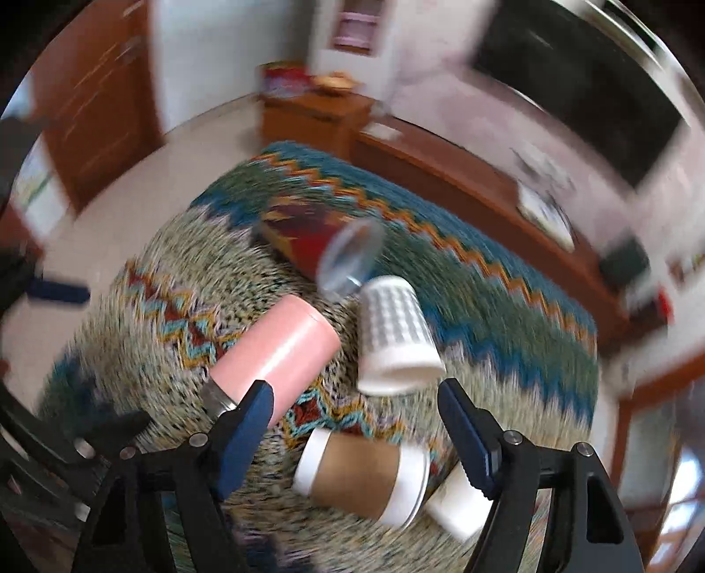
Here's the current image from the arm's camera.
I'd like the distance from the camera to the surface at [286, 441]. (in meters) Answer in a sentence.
Measured from the camera, the surface at [286, 441] is 0.216 m away.
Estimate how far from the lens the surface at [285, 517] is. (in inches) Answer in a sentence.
The surface at [285, 517] lies at roughly 7.1 in from the camera.
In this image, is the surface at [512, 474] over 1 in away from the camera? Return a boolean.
true
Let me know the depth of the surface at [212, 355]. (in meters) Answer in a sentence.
The z-distance from the camera to the surface at [212, 355] is 0.238 m.
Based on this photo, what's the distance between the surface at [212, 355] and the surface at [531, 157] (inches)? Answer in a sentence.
From the surface at [212, 355] to the surface at [531, 157] it is 60.1 in.
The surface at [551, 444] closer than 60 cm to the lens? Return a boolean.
true
